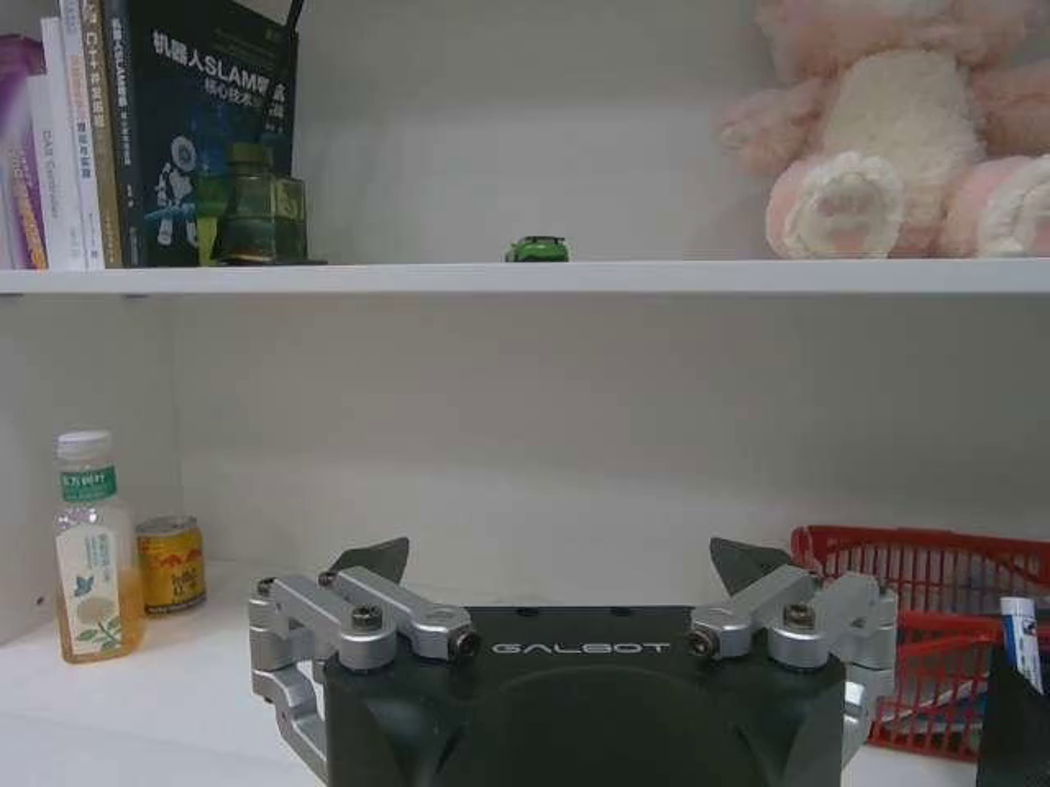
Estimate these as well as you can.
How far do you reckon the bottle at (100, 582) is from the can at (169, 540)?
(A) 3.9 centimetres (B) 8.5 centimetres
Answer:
B
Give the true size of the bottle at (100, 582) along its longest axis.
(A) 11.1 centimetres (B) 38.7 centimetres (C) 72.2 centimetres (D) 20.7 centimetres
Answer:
D
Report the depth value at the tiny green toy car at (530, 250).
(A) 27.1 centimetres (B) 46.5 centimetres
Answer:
B
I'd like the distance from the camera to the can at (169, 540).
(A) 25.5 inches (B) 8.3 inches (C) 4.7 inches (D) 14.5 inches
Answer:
A
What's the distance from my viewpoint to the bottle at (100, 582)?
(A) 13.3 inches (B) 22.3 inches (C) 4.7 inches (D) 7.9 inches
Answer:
B
